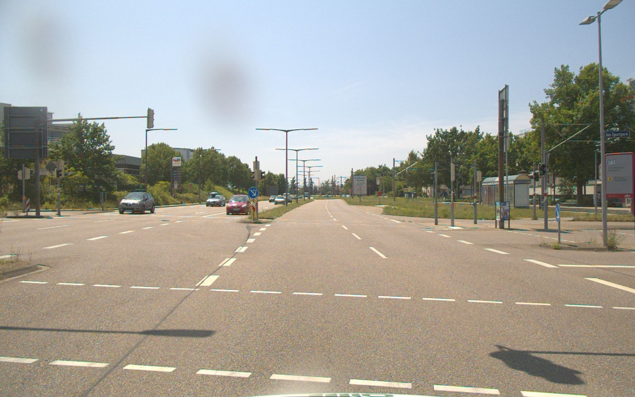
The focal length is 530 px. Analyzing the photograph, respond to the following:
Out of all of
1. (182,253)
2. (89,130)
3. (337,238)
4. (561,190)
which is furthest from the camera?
(561,190)

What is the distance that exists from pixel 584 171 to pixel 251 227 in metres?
45.5

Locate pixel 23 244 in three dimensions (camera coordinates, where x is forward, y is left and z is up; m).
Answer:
(16.05, 8.97, -1.40)

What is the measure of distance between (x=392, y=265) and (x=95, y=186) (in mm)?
51360

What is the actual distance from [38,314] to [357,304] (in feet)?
14.0

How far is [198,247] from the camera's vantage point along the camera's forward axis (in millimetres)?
15866

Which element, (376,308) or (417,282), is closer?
(376,308)

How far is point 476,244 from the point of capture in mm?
17897

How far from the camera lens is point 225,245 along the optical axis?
16390 millimetres

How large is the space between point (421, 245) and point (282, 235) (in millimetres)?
5914

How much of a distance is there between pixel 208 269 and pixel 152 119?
81.8ft

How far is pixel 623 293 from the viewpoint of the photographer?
883 cm

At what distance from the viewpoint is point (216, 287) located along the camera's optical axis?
29.3 feet

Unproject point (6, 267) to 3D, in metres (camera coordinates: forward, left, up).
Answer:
(10.37, 6.15, -1.33)

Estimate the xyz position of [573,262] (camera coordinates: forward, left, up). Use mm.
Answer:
(12847, -6045, -1543)

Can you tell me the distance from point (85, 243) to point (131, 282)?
7.69m

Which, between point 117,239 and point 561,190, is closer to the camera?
point 117,239

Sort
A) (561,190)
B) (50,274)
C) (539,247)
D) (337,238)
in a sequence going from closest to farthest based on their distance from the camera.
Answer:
1. (50,274)
2. (539,247)
3. (337,238)
4. (561,190)

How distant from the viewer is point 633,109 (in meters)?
62.2

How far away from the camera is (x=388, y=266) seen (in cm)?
1195

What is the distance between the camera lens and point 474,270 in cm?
1132

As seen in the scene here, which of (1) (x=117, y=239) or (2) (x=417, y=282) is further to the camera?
(1) (x=117, y=239)

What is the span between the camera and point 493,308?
756 cm
